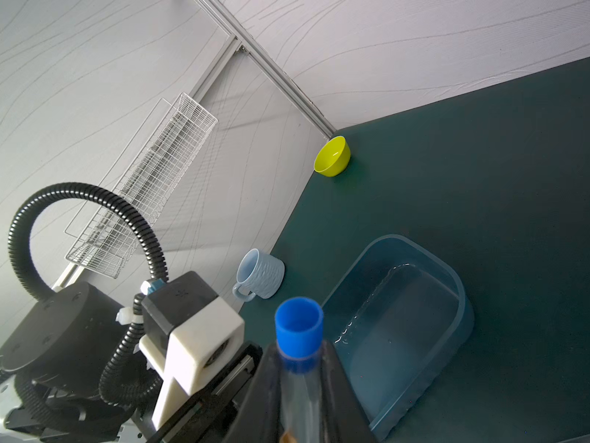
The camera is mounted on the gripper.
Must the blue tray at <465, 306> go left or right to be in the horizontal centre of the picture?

left

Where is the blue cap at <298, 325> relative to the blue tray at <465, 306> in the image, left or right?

left

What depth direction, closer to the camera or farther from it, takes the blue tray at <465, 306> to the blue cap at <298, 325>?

closer

